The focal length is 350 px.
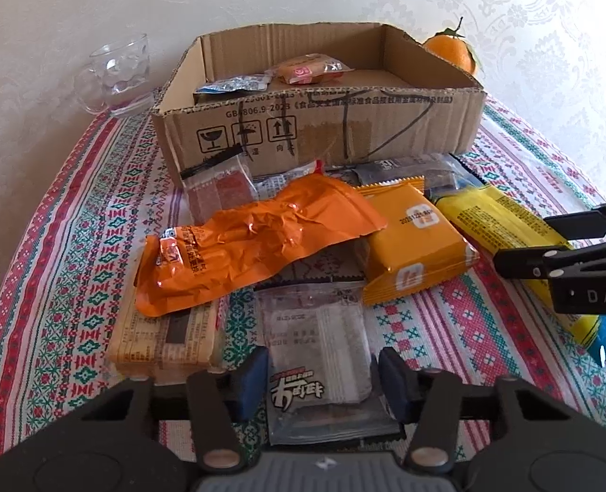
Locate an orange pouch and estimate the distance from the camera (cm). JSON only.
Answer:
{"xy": [253, 242], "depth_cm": 17.4}

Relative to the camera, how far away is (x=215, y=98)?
13.44 inches

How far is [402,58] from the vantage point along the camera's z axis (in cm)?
36.6

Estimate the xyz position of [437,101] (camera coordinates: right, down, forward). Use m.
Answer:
(0.096, -0.108, 0.229)

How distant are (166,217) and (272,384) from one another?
15.9 cm

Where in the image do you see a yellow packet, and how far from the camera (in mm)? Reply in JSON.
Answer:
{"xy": [495, 219], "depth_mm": 211}

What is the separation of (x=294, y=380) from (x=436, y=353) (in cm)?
7.5

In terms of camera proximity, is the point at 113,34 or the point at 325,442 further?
the point at 113,34

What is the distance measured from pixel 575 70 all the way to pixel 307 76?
58.2cm

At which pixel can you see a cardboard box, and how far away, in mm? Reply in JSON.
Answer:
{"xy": [320, 133], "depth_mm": 239}

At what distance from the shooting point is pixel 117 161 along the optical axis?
0.996 ft

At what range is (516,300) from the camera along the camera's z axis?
17.8 cm

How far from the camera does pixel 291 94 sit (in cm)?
21.4

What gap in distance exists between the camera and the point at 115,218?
243 millimetres

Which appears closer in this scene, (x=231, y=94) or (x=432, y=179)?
(x=432, y=179)

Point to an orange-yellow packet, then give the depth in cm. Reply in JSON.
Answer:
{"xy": [415, 246], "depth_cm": 17.4}

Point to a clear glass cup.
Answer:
[115,71]

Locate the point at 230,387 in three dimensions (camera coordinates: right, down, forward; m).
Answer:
(-0.022, 0.042, 0.097)

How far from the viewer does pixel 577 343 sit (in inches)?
6.02

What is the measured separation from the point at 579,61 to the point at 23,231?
3.767 ft

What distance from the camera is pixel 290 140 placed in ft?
0.787

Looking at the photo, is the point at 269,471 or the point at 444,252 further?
the point at 444,252
